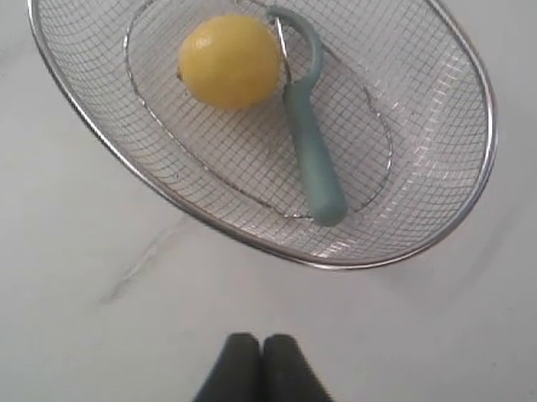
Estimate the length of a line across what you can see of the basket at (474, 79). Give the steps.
Actual size ≈ 24.5 cm
Opposite edges: (78, 113), (493, 113)
Size in pixels = 493 − 78 = 415 px
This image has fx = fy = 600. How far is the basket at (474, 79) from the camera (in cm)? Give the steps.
Depth = focal length × actual size / size in pixels = 600 × 24.5 / 415 = 35.4 cm
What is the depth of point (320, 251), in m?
0.376
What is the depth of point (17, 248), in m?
0.384
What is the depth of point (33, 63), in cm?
41.9
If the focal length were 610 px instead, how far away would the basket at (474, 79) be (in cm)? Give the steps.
Depth = focal length × actual size / size in pixels = 610 × 24.5 / 415 = 36.0 cm
